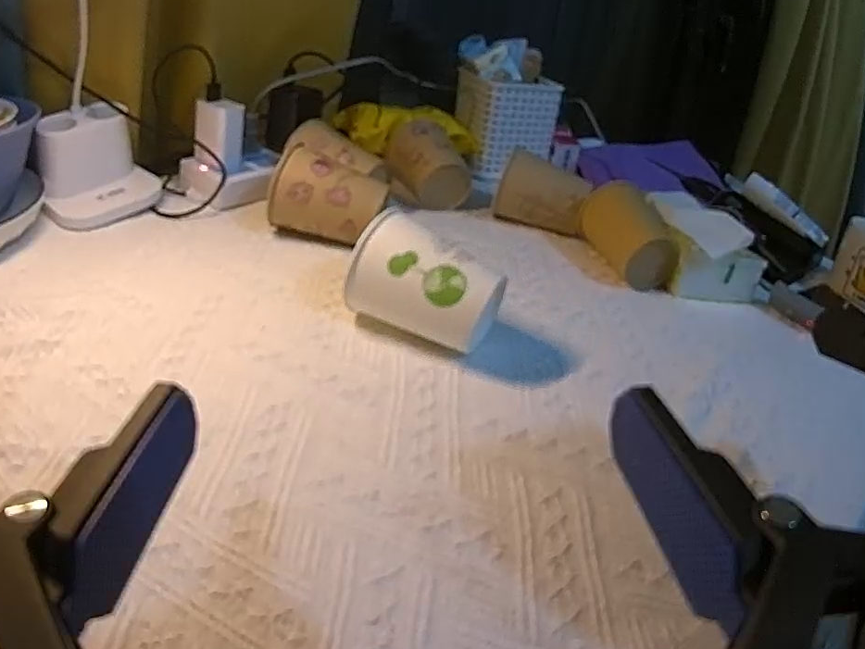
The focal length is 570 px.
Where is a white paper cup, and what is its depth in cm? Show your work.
Pixel: (410, 280)
Edges: (354, 252), (498, 307)
Size in pixels = √((498 − 354)² + (307 − 252)²) = 154 px
True size ≈ 8.8 cm
Distance from the camera = focal length × true size / size in pixels = 570 × 8.8 / 154 = 32.6 cm
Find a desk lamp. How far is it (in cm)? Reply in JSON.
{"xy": [96, 183], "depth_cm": 44.4}
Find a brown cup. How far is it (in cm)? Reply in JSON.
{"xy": [621, 225], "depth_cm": 44.4}
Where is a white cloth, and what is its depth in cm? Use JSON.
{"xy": [405, 605], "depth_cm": 18.4}
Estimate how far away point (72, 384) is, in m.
0.257
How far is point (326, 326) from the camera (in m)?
0.351
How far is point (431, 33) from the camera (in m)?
0.700
